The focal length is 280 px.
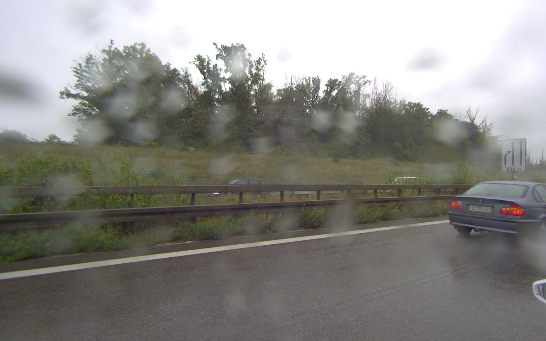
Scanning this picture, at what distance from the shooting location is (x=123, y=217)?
232 inches

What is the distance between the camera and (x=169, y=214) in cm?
639

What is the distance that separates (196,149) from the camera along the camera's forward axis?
3902 centimetres

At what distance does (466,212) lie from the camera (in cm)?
630

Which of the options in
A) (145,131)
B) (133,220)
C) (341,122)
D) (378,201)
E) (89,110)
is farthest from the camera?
(341,122)

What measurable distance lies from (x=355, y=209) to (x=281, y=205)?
2.55m

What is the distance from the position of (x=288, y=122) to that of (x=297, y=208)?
204 feet

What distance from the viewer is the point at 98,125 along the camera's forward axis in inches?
1597

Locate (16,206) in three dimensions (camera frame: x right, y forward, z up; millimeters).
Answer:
(-4975, 5388, -627)

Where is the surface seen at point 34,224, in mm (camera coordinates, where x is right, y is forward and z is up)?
(-4440, 5173, -929)

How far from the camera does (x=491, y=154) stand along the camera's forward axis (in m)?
18.4

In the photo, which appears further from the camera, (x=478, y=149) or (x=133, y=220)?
(x=478, y=149)

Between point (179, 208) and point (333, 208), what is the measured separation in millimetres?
4475

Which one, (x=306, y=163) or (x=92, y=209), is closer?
(x=92, y=209)

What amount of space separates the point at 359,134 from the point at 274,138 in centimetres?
2087

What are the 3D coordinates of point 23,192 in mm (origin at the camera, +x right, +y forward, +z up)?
(-4678, 5205, -353)

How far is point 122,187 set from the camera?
602cm

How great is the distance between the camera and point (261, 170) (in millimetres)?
36757

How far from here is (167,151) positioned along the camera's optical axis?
35736mm

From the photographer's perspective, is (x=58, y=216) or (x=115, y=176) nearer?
(x=58, y=216)

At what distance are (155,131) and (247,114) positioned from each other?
17.9 m

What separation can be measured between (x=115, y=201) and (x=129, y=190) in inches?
14.2

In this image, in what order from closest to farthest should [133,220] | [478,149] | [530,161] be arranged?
[133,220], [530,161], [478,149]
